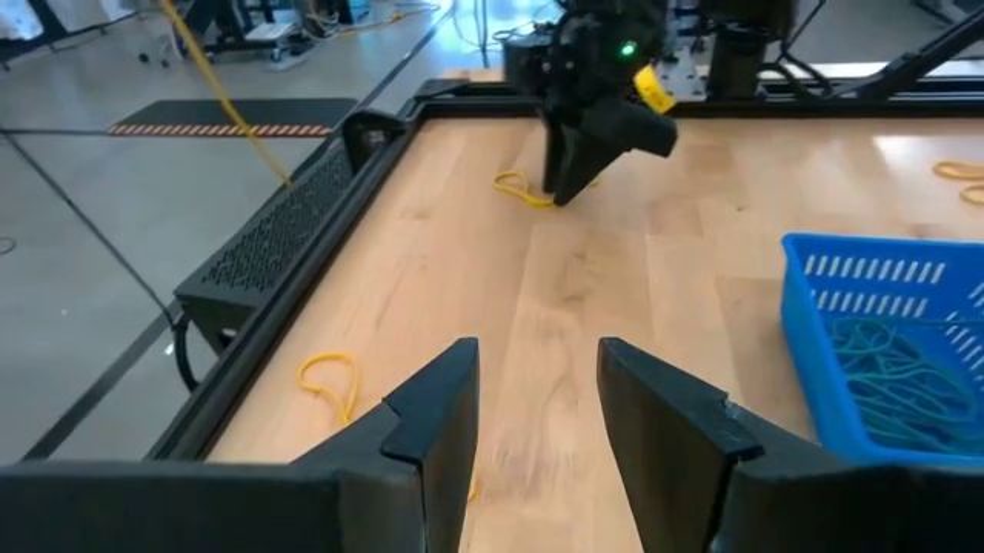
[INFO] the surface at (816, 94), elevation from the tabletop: 0.021 metres.
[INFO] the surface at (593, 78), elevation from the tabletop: 0.113 metres.
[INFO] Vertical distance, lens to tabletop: 0.247 metres.
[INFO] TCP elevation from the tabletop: 0.160 metres.
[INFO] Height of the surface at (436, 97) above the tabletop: 0.019 metres.
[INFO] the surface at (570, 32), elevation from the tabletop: 0.144 metres.
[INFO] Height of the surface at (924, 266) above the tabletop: 0.043 metres.
